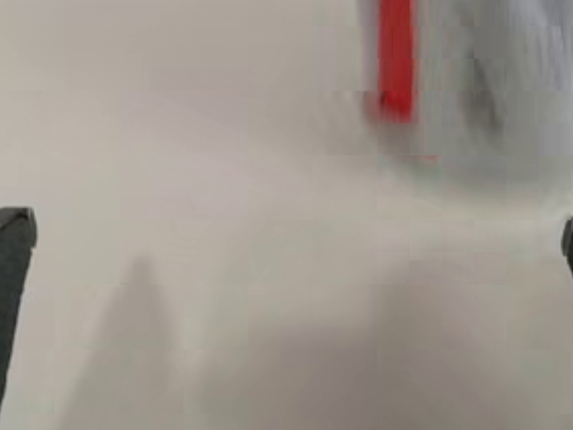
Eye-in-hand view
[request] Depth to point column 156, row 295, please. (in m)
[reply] 0.142 meters.
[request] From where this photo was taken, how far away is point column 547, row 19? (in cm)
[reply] 12.2 centimeters.
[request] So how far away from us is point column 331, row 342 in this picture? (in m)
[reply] 0.129 meters.
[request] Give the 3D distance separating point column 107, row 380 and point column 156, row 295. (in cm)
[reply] 1.7 centimeters.
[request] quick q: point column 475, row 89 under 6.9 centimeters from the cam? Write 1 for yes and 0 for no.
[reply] 0
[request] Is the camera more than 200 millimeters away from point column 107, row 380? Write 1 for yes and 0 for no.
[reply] 0
